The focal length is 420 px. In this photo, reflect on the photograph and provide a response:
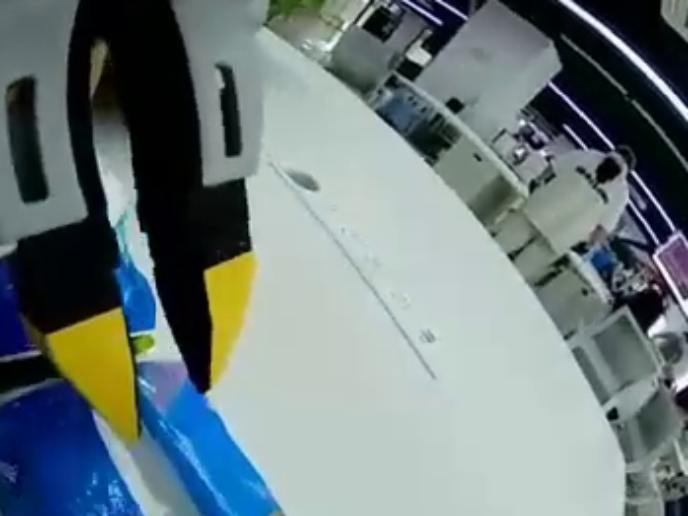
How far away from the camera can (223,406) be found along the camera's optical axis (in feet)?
0.66

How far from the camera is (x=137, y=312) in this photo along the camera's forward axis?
0.555 feet

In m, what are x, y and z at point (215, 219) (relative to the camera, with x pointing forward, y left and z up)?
(0.107, 0.034, 0.011)

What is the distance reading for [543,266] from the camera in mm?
2492

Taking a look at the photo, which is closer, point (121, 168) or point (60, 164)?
point (60, 164)

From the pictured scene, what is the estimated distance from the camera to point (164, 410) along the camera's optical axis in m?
0.12

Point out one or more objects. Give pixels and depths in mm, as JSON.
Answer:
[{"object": "blue pack", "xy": [69, 501], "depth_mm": 83}]

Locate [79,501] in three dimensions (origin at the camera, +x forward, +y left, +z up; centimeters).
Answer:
(8.4, 7.3, -6.7)

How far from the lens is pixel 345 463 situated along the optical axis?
226 mm

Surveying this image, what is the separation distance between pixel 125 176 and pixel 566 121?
6871 mm

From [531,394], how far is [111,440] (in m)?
0.52

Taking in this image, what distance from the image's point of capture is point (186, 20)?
0.08 metres

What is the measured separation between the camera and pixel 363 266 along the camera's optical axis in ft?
1.33

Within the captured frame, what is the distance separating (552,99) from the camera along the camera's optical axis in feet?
18.45

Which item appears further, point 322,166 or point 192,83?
point 322,166

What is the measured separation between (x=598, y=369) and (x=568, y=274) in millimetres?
736

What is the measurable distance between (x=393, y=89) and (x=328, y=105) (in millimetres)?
3370

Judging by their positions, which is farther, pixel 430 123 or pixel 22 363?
pixel 430 123
